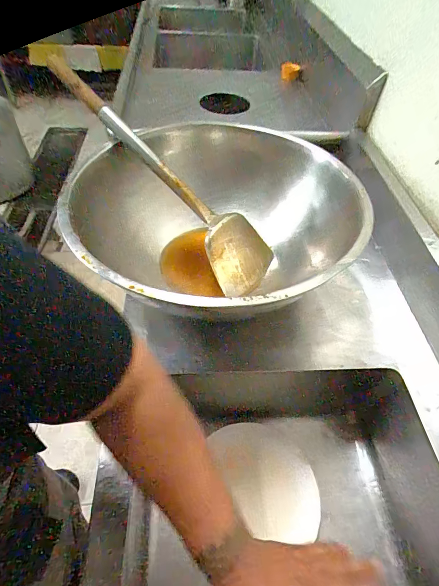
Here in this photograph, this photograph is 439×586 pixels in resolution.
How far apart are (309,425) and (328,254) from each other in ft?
1.189

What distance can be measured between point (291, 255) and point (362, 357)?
0.248 m

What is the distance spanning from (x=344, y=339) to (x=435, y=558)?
396mm

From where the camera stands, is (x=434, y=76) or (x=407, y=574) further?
(x=434, y=76)

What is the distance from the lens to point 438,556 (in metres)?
0.579

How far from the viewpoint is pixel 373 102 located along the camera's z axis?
0.881 m

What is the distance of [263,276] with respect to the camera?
72.2cm

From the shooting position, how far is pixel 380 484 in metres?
0.671

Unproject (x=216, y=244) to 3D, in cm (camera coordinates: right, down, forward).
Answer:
(-0.6, -9.4, 65.4)

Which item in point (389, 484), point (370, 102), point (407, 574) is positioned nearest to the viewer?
point (407, 574)

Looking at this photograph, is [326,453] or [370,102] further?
[370,102]

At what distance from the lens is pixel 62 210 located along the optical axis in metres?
0.508

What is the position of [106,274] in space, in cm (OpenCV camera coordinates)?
(-14.9, -2.5, 44.5)

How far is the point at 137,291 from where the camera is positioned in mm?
435

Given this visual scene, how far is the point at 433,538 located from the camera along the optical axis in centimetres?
59.7

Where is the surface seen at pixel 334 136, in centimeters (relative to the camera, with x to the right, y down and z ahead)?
(32.0, -43.5, 93.6)

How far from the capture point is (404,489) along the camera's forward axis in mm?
653

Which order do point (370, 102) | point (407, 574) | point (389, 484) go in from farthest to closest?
point (370, 102) → point (389, 484) → point (407, 574)

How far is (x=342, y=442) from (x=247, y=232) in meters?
0.482

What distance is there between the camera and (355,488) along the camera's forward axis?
66.9 centimetres

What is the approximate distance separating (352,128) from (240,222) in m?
0.514

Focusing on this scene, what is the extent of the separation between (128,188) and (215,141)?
0.806 feet
